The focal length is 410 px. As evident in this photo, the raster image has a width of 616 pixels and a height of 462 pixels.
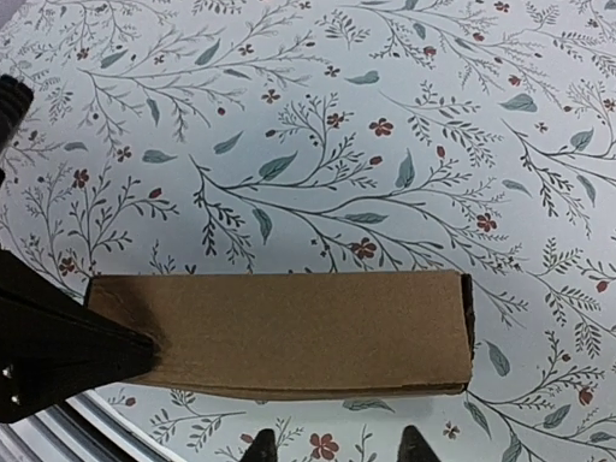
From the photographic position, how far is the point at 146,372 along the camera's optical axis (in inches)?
6.53

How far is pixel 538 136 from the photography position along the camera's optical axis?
0.283 meters

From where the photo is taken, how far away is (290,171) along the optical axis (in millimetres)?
295

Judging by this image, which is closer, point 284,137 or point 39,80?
point 284,137

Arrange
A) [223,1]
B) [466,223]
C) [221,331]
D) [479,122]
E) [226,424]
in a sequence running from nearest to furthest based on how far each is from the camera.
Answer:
[221,331], [226,424], [466,223], [479,122], [223,1]

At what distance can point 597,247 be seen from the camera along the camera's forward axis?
250 millimetres

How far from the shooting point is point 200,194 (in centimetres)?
29.8

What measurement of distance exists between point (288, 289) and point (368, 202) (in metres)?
0.125

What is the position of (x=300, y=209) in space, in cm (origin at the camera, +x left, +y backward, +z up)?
(0.5, -28.5, 1.5)

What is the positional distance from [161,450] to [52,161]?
26.8cm

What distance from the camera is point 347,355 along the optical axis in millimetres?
162

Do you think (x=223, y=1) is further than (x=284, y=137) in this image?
Yes

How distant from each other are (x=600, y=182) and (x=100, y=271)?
0.397m

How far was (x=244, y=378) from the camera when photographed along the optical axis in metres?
0.161

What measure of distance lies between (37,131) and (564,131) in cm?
48.6

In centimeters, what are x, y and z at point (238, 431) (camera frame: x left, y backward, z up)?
(4.6, -24.1, -12.8)

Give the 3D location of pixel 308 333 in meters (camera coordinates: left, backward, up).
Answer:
(0.000, -0.167, -0.043)

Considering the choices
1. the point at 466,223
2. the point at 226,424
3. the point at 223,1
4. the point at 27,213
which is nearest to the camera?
the point at 226,424

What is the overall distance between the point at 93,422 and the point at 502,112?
39.7 cm

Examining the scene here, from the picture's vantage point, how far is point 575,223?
258 millimetres

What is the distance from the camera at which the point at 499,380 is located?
232 millimetres

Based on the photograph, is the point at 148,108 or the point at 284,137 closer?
the point at 284,137

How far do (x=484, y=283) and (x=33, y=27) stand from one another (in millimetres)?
592
